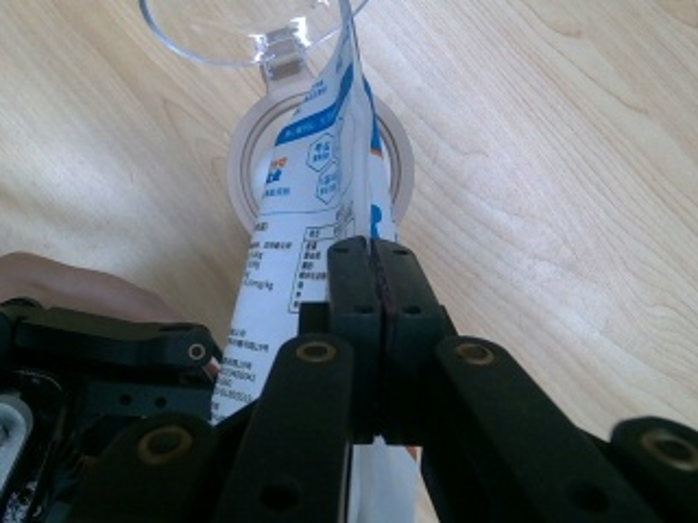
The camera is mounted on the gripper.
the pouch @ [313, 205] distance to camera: 16cm
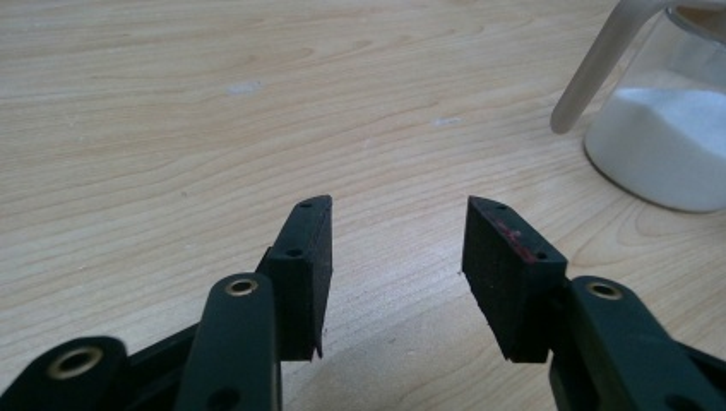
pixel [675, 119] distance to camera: 17cm
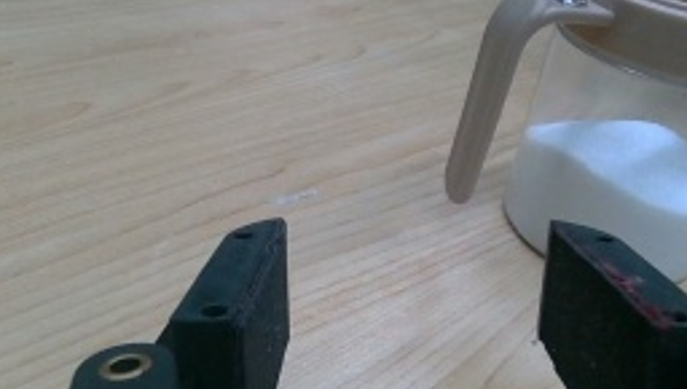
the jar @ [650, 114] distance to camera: 17cm
